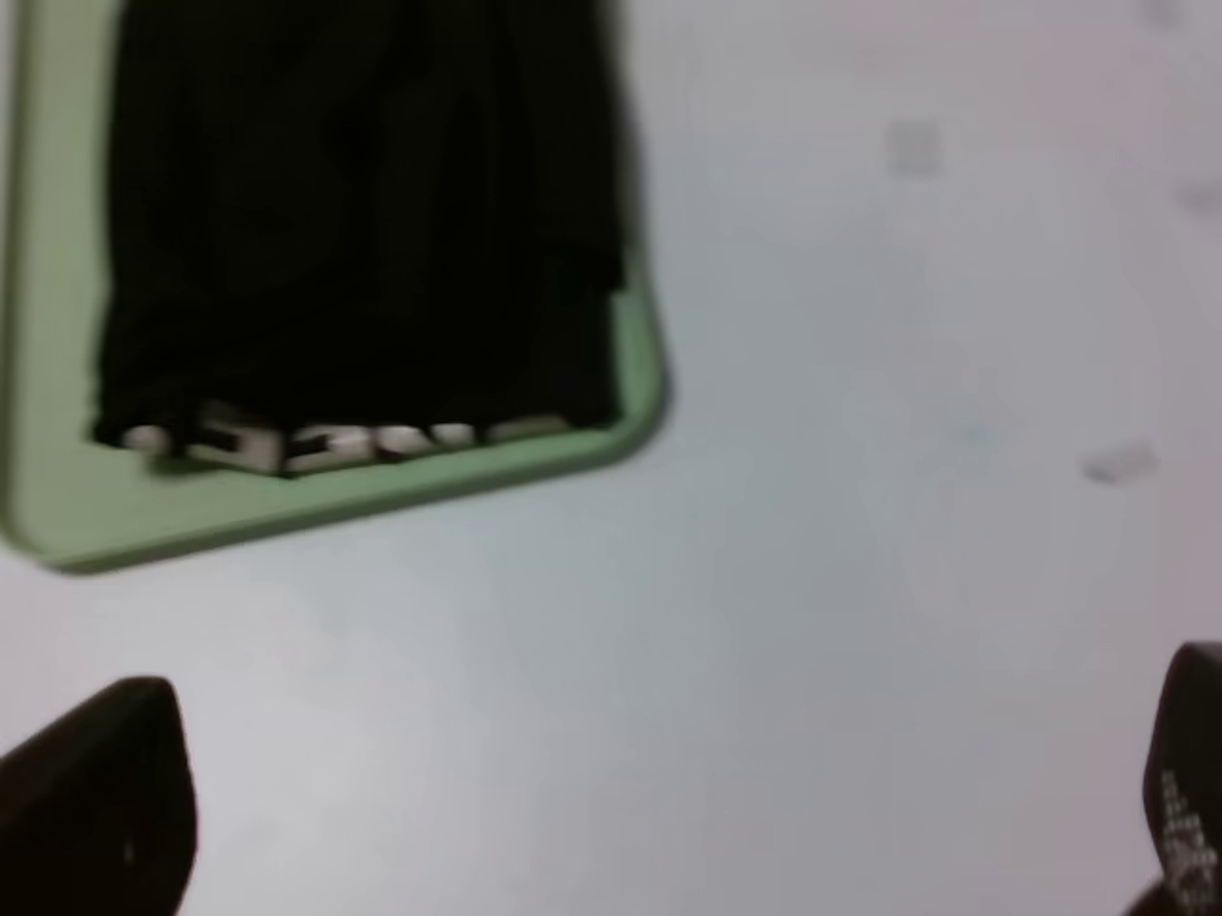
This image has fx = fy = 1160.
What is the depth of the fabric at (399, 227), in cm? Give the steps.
Physical span ≈ 19.9 cm
Edge pixels: (109, 227), (619, 227)
Span in the image = 619 − 109 = 510 px
Depth = focal length × physical span ÷ span in the image = 1160 × 19.9 ÷ 510 = 45.3 cm
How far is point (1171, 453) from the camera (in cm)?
43.2
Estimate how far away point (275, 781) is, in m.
0.410
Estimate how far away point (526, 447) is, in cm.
44.6
